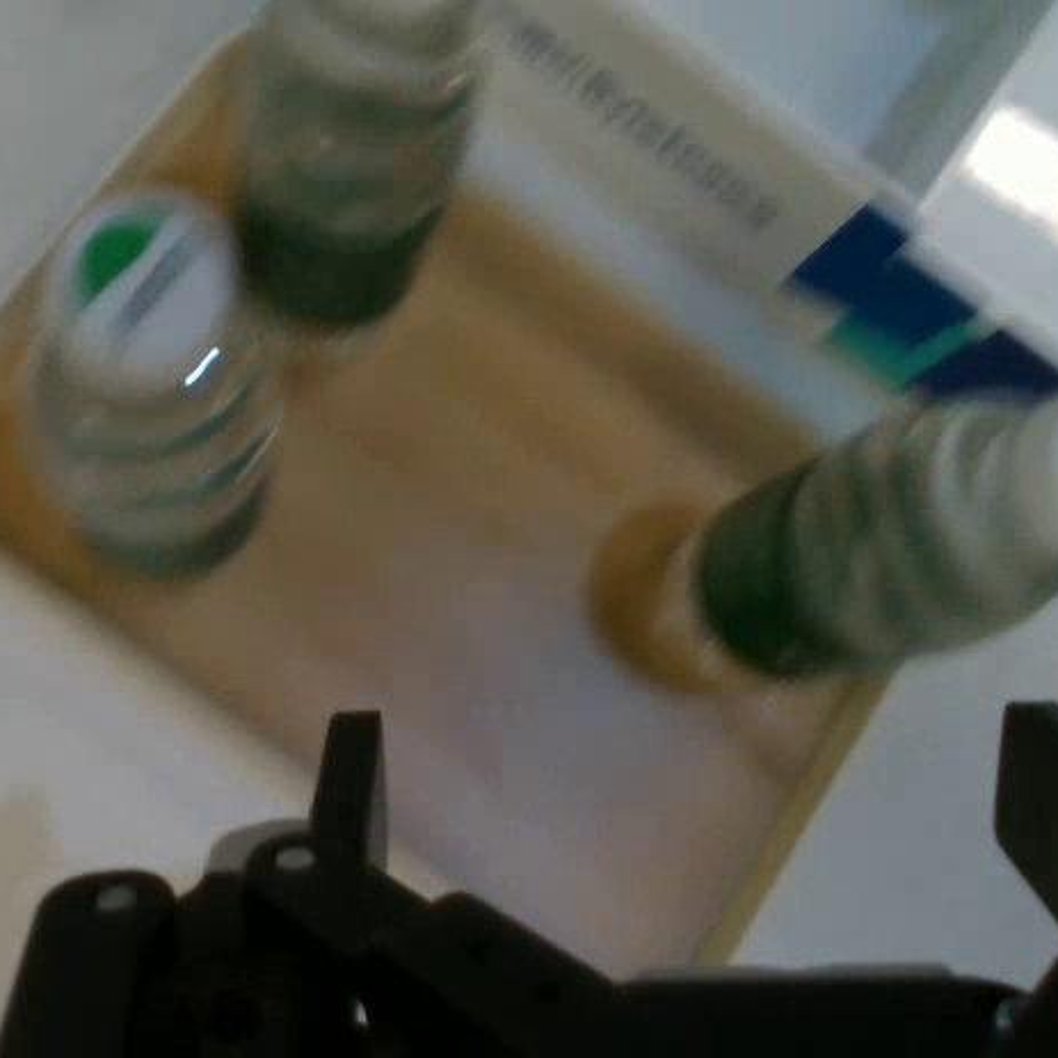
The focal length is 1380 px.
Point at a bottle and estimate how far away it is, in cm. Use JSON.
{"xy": [362, 81], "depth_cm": 30.7}
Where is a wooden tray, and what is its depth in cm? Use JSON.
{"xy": [462, 465], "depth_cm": 44.3}
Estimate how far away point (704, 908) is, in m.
0.422
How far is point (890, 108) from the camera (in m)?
0.493
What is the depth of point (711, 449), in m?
0.458
